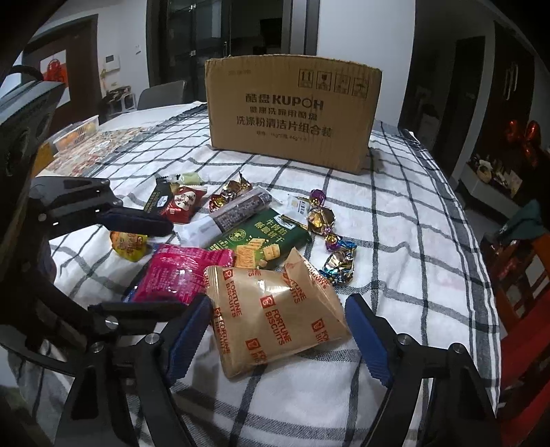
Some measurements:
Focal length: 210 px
Estimate the camera's range to the yellow packet near <129, 243>. In inches, please. Number only. Answer: 6.1
Identify whichever of the checked tablecloth near <396, 213> and the red packet near <182, 203> lies farther from the camera. Answer: checked tablecloth
Report the depth value at the cardboard box near <292, 109>. In inches, please. Number only. Answer: 9.1
What's the distance from my viewpoint to the spot at pixel <438, 122> in inches? Number only. Answer: 85.8
The green cracker packet near <261, 240> is how far from the camera in inches? Number only. Answer: 6.5
Can you tell how far the spot at pixel <247, 61> is from the camera in inches? Number only. Answer: 7.6
